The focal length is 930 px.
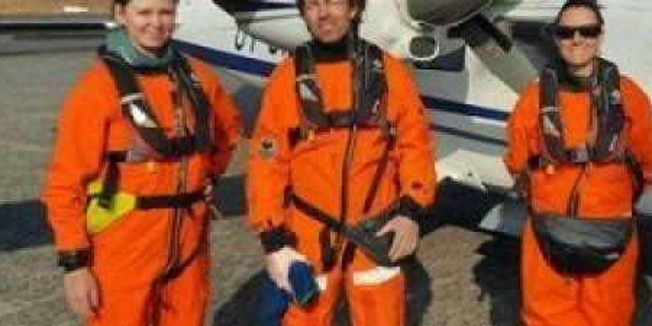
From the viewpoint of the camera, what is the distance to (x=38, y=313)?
19.0ft

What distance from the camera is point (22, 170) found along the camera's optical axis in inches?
407

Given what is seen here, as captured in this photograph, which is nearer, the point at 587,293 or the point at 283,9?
the point at 587,293

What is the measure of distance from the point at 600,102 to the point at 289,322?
4.85 ft

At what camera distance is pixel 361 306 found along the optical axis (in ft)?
11.5

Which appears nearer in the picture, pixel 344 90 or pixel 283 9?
pixel 344 90

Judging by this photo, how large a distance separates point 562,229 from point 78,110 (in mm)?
1824

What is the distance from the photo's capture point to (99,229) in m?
3.32

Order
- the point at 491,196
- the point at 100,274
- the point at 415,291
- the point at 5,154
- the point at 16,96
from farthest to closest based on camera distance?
the point at 16,96 > the point at 5,154 > the point at 491,196 > the point at 415,291 > the point at 100,274

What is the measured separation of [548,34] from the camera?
6084 millimetres

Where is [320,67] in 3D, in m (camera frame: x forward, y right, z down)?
(3.49, -0.02, -0.36)

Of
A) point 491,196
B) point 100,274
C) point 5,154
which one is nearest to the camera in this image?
point 100,274

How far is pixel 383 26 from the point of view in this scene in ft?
19.0

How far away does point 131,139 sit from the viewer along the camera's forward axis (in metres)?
3.33

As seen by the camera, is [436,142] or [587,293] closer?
[587,293]

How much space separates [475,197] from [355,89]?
5.23 m

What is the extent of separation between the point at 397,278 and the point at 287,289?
433mm

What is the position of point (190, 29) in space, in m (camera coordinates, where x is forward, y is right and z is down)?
(9.48, -1.34, -1.33)

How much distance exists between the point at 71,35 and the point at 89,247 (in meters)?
9.02

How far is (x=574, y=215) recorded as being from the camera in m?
3.64

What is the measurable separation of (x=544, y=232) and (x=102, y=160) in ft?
5.52

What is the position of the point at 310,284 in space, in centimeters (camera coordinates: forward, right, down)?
(334, -5, 43)

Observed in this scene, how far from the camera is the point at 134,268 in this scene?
3.32m
